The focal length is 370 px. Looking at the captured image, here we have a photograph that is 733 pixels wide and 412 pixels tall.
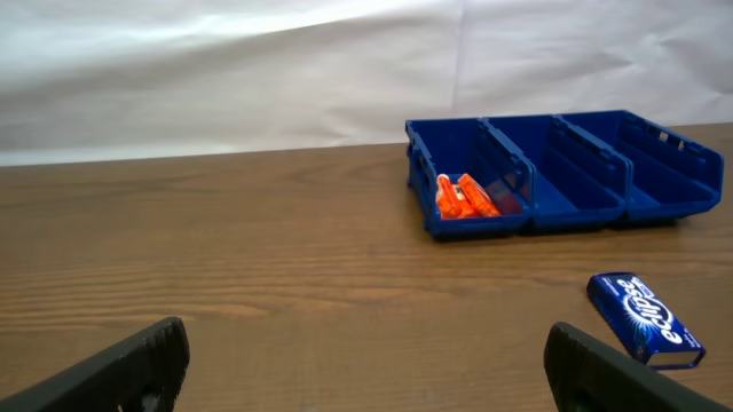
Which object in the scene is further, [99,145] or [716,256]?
[99,145]

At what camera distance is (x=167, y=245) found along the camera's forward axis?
0.40 metres

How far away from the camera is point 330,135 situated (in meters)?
0.60

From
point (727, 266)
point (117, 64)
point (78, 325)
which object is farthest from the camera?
point (117, 64)

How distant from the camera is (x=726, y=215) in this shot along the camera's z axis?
0.42 metres

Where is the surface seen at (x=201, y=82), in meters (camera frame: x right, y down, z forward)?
(-0.231, -0.183, 0.543)

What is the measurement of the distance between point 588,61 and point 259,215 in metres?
0.55

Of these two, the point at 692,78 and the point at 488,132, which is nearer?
the point at 488,132

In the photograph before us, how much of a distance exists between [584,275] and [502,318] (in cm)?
10.4

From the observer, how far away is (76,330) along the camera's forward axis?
30.7cm

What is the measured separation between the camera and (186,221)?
441 mm

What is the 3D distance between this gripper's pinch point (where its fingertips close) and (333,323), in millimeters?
221

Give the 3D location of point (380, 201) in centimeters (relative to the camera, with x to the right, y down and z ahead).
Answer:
(2.8, -0.6, 46.7)

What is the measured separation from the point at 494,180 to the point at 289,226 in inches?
9.47

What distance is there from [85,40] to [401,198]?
48.1cm

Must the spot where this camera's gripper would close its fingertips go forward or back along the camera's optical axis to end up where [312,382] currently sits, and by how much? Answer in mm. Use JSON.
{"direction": "forward", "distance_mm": 166}

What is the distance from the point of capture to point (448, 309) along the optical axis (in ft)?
1.04

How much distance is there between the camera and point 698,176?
385 mm

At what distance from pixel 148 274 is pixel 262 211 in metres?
0.14

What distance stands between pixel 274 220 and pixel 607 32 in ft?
1.84

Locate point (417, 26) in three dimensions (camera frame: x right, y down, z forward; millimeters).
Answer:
(84, -256, 524)

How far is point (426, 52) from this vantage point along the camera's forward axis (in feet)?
1.78

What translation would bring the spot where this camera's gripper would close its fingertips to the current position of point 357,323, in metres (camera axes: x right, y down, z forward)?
(-0.001, 0.060, 0.210)

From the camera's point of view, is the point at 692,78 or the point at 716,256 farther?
the point at 692,78

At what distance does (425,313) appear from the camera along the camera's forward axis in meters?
0.31

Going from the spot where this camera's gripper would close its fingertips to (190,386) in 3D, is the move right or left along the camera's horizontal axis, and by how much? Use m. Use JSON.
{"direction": "left", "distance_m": 0.120}

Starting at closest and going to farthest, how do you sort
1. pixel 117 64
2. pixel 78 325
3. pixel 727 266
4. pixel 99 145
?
pixel 78 325
pixel 727 266
pixel 117 64
pixel 99 145
